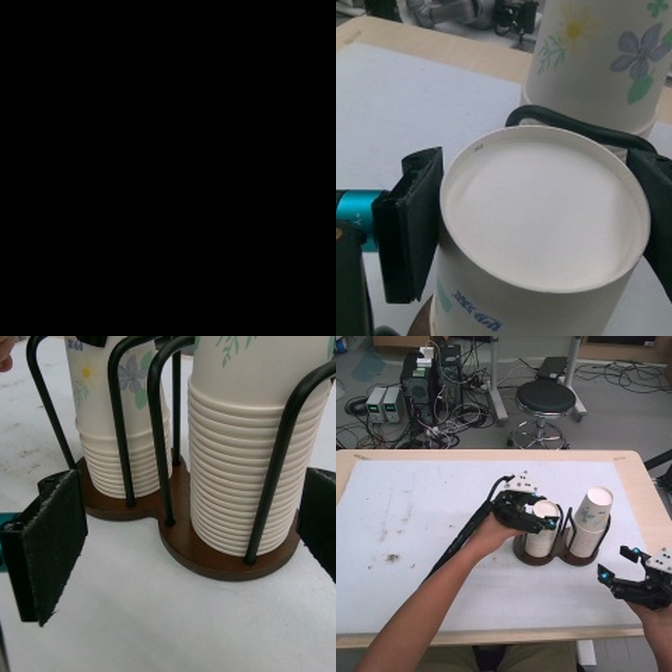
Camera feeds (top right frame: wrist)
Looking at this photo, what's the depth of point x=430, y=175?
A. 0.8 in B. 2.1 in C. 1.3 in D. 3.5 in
D

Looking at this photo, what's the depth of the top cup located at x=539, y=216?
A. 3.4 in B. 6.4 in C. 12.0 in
A

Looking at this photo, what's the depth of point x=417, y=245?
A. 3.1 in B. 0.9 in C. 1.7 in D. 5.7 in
A

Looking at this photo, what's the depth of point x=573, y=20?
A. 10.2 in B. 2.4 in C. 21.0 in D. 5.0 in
D

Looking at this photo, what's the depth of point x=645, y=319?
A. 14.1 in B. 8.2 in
B

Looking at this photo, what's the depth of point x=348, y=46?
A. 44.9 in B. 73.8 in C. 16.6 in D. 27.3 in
C

